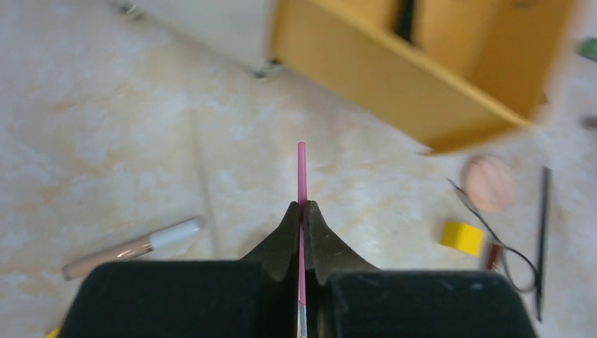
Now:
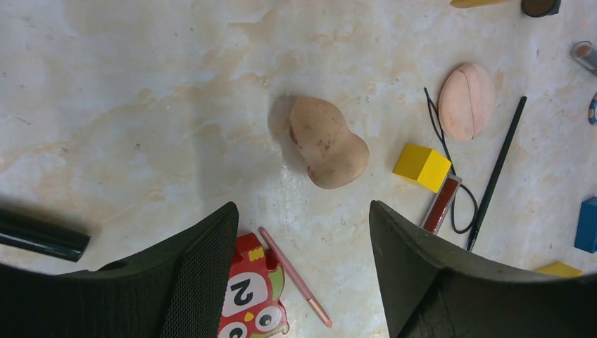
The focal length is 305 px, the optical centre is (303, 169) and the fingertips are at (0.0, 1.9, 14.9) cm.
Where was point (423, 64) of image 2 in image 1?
[443, 164]
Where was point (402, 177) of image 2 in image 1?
[449, 248]
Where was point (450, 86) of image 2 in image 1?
[470, 174]
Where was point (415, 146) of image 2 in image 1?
[452, 223]
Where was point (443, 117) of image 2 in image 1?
[471, 197]
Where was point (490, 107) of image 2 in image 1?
[511, 184]
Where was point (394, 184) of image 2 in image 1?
[443, 253]
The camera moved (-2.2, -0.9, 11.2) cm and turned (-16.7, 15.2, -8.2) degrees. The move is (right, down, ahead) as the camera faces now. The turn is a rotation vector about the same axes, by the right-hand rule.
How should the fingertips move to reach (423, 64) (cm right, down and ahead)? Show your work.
Match in image 1: (443, 164)
Lens distortion: small
Without the rotation = (443, 164) rotated by (16.7, -15.2, 8.2) degrees = (363, 90)
Parallax in x = 363 - 423 = -60 px
Pixels from centre = 363 - 303 = 60 px
Depth = (focal length * move right - pixels from centre * move ahead) / parallax = (305 * (-2.2) - 60 * 11.2) / (-60) = (-671 - 672) / (-60) = -1343 / (-60) = 22.4 cm
Right of the camera = (x - centre x) * depth / focal length = (423 - 303) * 22.4 / 305 = 8.8 cm
Down from the camera = (y - centre y) * depth / focal length = (64 - 169) * 22.4 / 305 = -7.7 cm
From the fingertips = (right, down, depth) - fingertips = (8.8, -7.7, 22.4) - (0.0, 1.9, 14.9) = (8.8, -9.6, 7.5) cm
Is that point where the fingertips would close? no
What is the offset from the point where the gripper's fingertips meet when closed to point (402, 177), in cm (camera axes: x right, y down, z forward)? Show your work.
Match in image 1: (449, 248)
Lens distortion: small
Without the rotation = (449, 248) rotated by (16.7, -15.2, 8.2) degrees = (350, 167)
Parallax in x = 350 - 402 = -52 px
Pixels from centre = 350 - 303 = 47 px
Depth = (focal length * move right - pixels from centre * move ahead) / parallax = (305 * (-2.2) - 47 * 11.2) / (-52) = (-671 - 526.4) / (-52) = -1197.4 / (-52) = 23.0 cm
Right of the camera = (x - centre x) * depth / focal length = (402 - 303) * 23.0 / 305 = 7.5 cm
Down from the camera = (y - centre y) * depth / focal length = (177 - 169) * 23.0 / 305 = 0.6 cm
From the fingertips = (right, down, depth) - fingertips = (7.5, 0.6, 23.0) - (0.0, 1.9, 14.9) = (7.5, -1.3, 8.1) cm
Is that point where the fingertips would close? no
